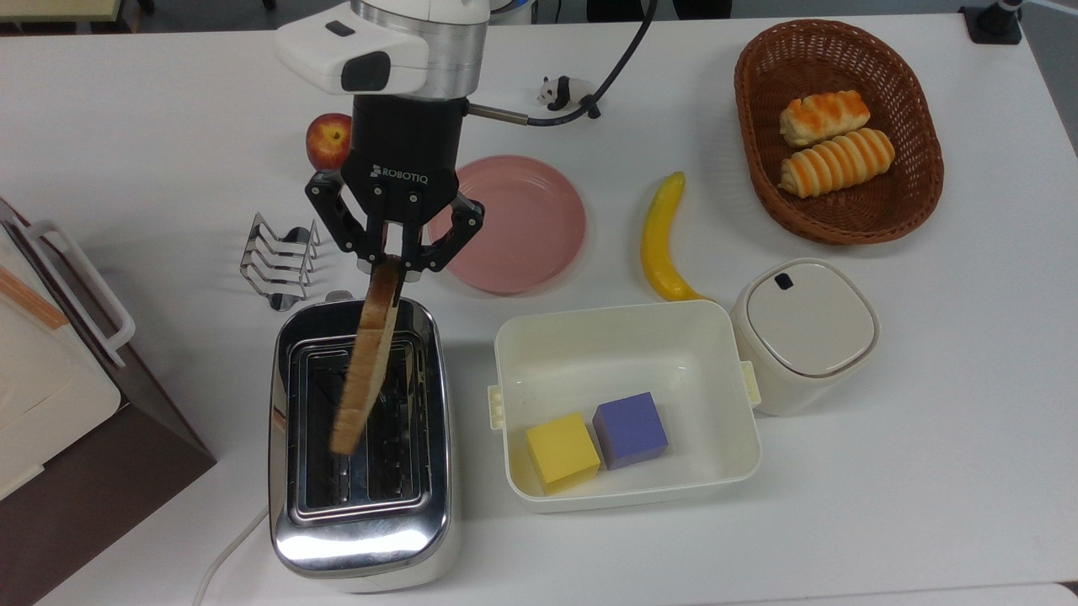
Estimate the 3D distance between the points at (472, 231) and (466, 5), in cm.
16.2
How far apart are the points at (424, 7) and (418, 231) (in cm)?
16.5
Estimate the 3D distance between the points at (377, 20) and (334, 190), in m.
0.141
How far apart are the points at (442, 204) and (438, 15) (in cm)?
14.0
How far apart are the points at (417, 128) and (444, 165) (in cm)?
3.8
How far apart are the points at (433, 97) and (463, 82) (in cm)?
2.3
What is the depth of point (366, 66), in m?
0.438
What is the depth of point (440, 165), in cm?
51.2
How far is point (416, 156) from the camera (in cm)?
49.8
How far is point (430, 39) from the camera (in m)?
0.451
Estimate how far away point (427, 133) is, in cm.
49.1
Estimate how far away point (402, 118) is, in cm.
48.2
